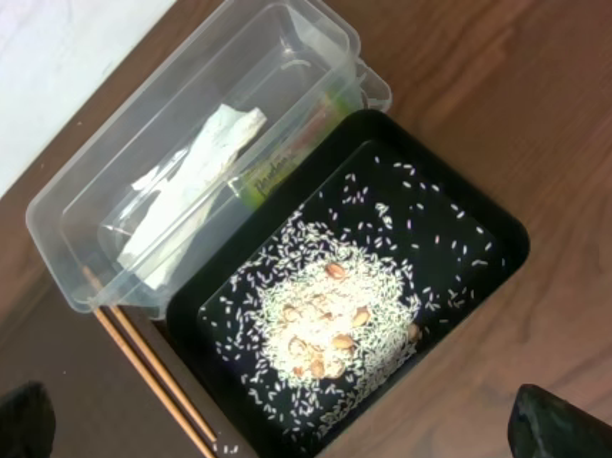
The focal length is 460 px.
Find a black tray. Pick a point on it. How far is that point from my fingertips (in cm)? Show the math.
Where the fingertips would meet: at (274, 425), depth ≈ 9.5 cm
Black tray: at (465, 233), depth ≈ 38.3 cm
Forward = object depth - fingertip depth = 38.3 - 9.5 = 28.8 cm
Right of the fingertips ≈ 15.8 cm
Down from the fingertips ≈ -5.3 cm
Distance = sqrt(forward^2 + right^2 + down^2) = sqrt(28.8^2 + 15.8^2 + (-5.3)^2) = 33.3 cm
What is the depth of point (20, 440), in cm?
8.4
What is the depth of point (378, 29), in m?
0.450
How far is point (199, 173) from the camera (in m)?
0.467
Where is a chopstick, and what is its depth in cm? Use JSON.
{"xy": [163, 394], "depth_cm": 45.0}
